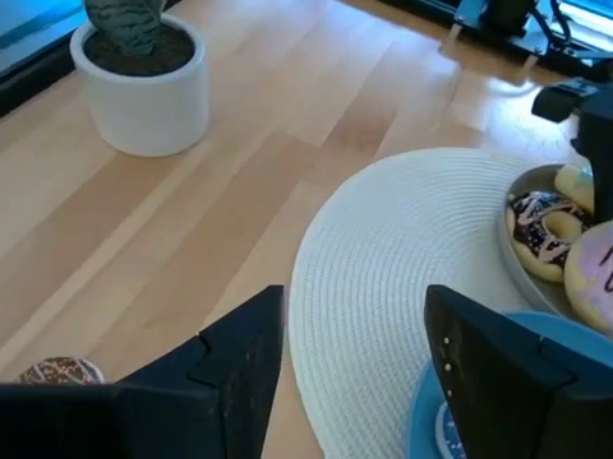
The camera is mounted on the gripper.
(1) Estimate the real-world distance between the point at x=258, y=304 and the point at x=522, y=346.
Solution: 53 millimetres
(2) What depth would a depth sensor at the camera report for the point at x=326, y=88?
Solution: 445 millimetres
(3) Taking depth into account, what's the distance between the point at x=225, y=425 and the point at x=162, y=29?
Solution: 346 millimetres
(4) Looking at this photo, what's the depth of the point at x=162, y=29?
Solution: 333 millimetres
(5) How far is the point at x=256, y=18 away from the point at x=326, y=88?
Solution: 144 millimetres
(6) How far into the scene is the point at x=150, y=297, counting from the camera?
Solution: 281 millimetres
